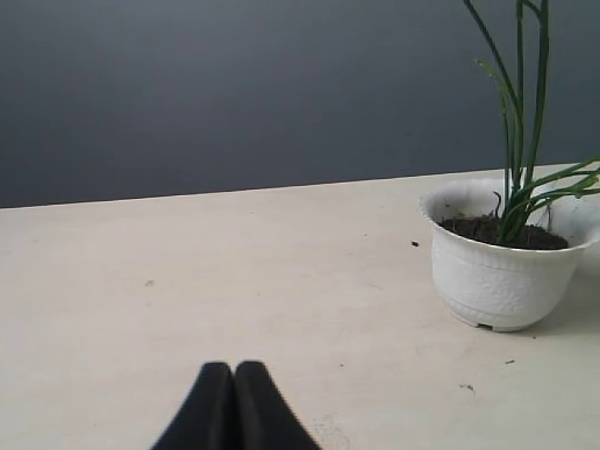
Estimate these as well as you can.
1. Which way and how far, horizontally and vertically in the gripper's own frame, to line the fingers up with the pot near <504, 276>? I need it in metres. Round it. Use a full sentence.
The sideways and vertical offset from the gripper's axis to the pot near <504, 276> is 0.20 m to the right and 0.09 m down.
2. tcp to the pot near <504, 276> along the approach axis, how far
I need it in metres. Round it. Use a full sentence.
In the gripper's forward direction, the gap from the tips to the pot near <504, 276> measures 0.29 m.
